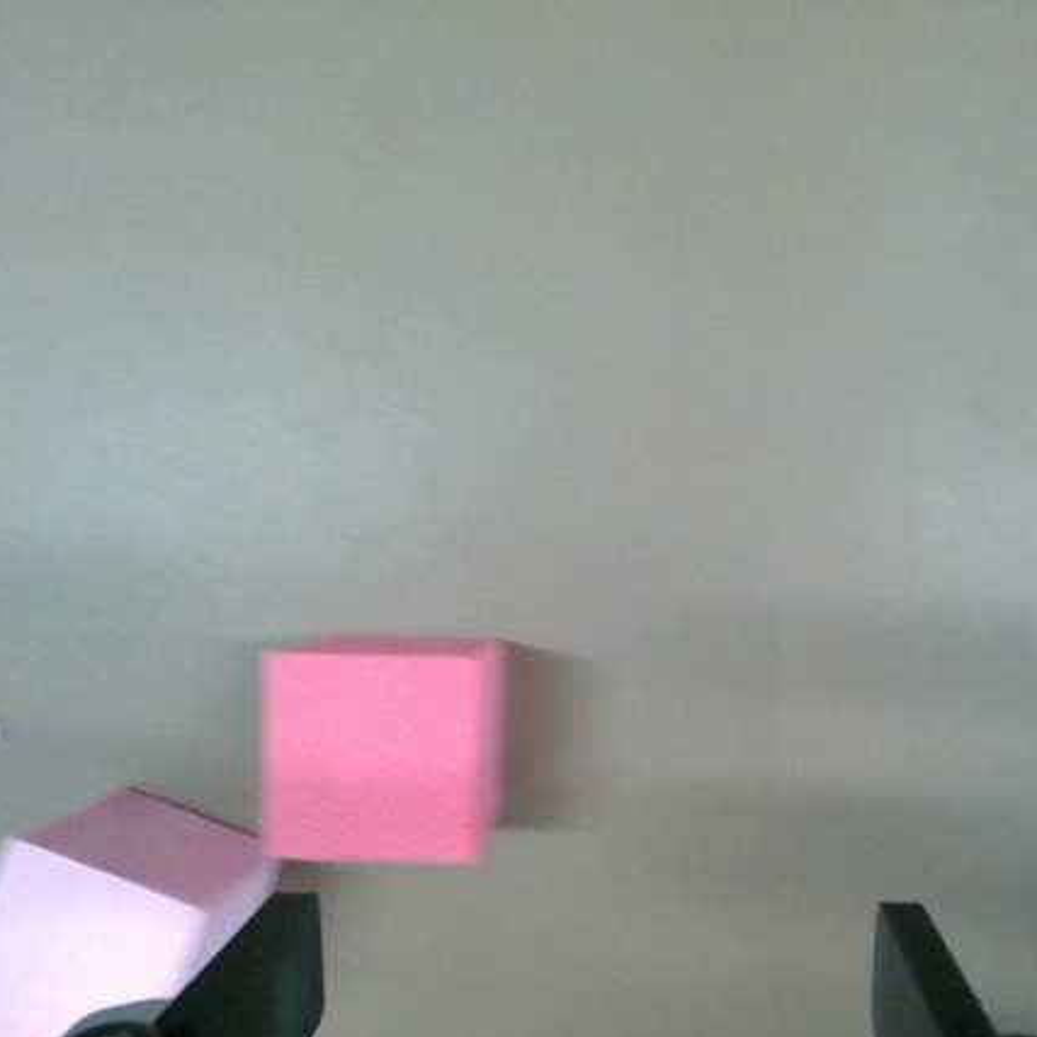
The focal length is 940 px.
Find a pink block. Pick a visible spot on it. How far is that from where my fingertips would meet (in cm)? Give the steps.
Where the fingertips would meet: at (599, 949), depth ≈ 16.4 cm
Pink block: at (112, 899), depth ≈ 26.9 cm
Ahead = object depth − fingertip depth = 26.9 − 16.4 = 10.5 cm
Right of the fingertips ≈ -14.7 cm
Down from the fingertips ≈ 2.6 cm
Straight-line distance = √(ahead² + right² + down²) = √(10.5² + (-14.7)² + 2.6²) = 18.3 cm
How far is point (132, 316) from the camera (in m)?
0.319
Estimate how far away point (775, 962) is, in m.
0.337
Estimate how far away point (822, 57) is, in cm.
32.5
